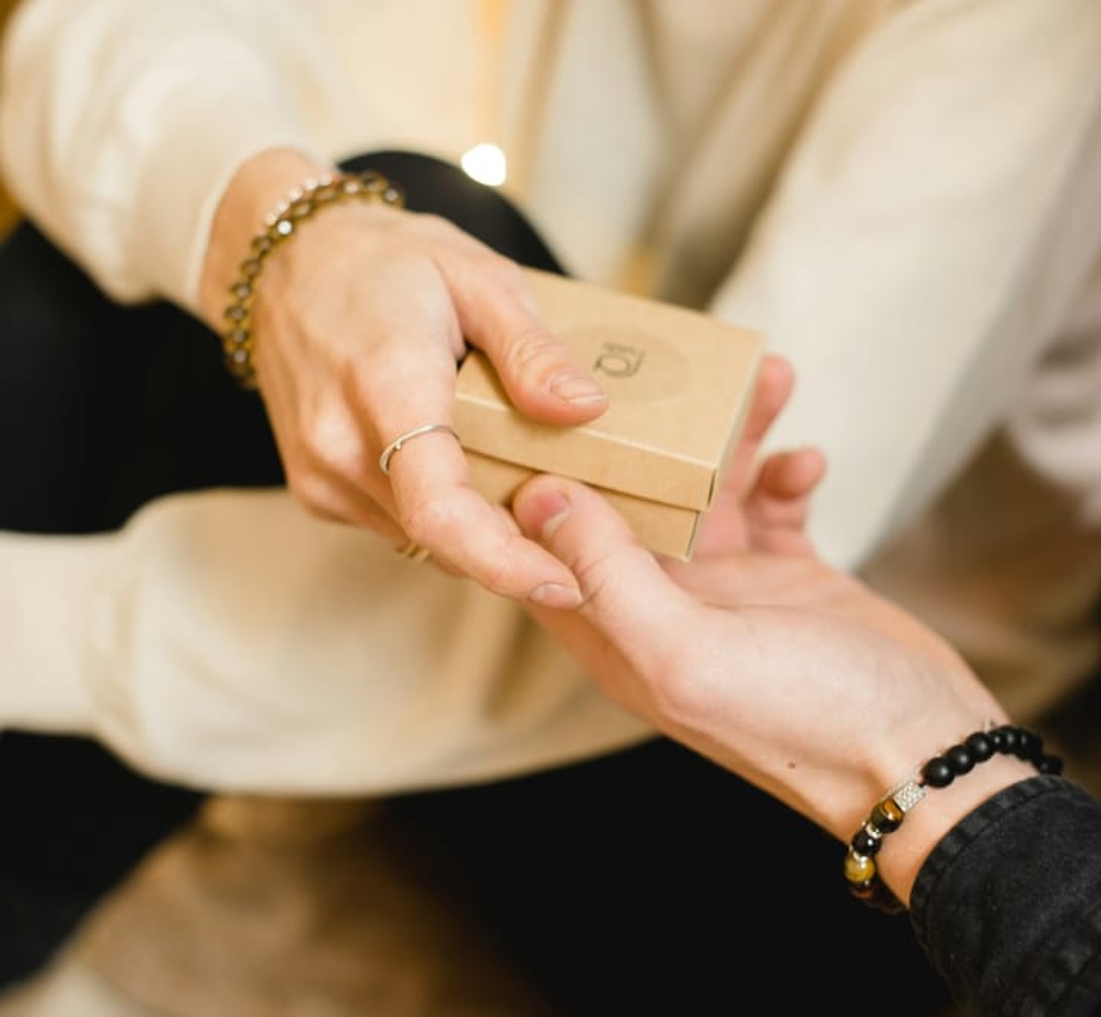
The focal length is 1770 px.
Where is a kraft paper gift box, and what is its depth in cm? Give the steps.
Position in the image: (643, 413)
Opposite edges: (456, 416), (746, 404)
Size in the image = √((746 − 456)² + (416 − 404)²) = 290 px
Actual size ≈ 7.6 cm
Distance = focal length × actual size ÷ size in the image = 1770 × 7.6 ÷ 290 = 46.4 cm
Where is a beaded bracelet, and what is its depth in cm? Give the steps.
Position in the image: (277, 236)
Opposite edges: (222, 352), (349, 173)
Size in the image = √((349 − 222)² + (352 − 173)²) = 219 px
Actual size ≈ 6.5 cm
Distance = focal length × actual size ÷ size in the image = 1770 × 6.5 ÷ 219 = 52.5 cm
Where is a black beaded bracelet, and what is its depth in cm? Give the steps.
Position in the image: (918, 789)
Opposite edges: (844, 875), (1023, 728)
Size in the image = √((1023 − 844)² + (875 − 728)²) = 232 px
Actual size ≈ 6.1 cm
Distance = focal length × actual size ÷ size in the image = 1770 × 6.1 ÷ 232 = 46.5 cm
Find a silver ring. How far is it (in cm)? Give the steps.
Position in the image: (410, 438)
Opposite edges: (379, 458), (448, 424)
Size in the image = √((448 − 379)² + (458 − 424)²) = 77 px
Actual size ≈ 1.9 cm
Distance = focal length × actual size ÷ size in the image = 1770 × 1.9 ÷ 77 = 43.7 cm
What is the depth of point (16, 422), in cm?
61.8
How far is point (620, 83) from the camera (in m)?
0.650
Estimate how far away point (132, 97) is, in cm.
57.5
